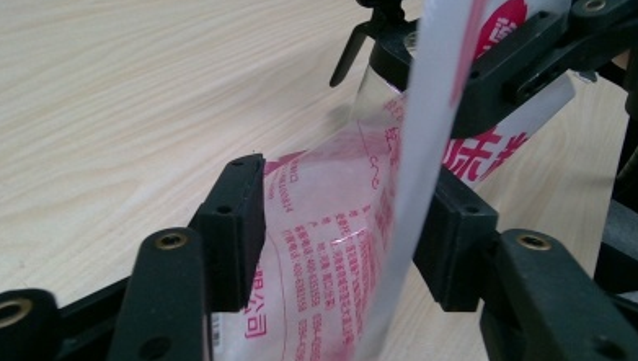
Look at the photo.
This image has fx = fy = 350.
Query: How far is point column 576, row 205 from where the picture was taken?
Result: 275 mm, roughly.
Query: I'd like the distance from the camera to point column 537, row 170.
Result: Its depth is about 292 mm.
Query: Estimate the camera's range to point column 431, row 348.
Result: It's roughly 174 mm from the lens.
